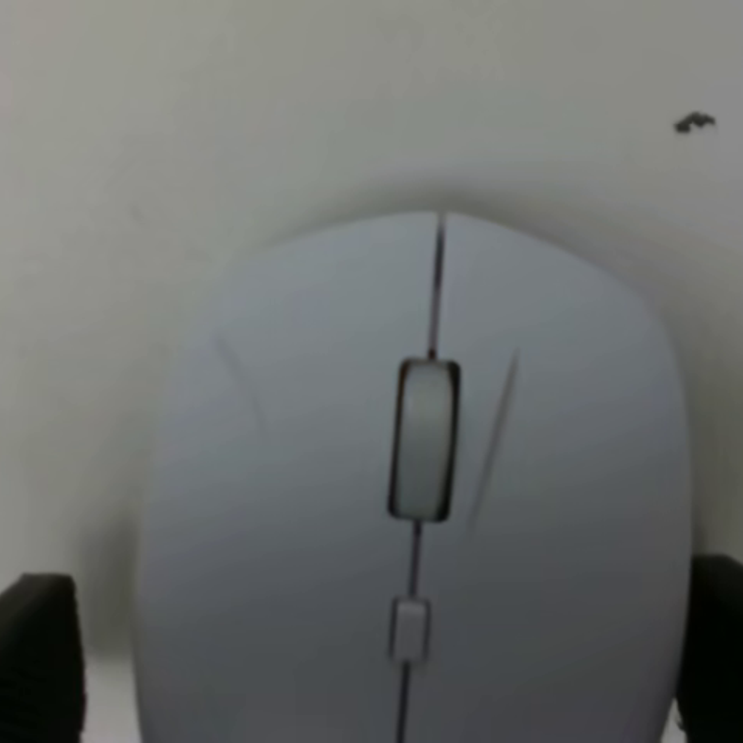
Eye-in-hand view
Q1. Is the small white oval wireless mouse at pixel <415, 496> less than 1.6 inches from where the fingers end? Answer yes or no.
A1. Yes.

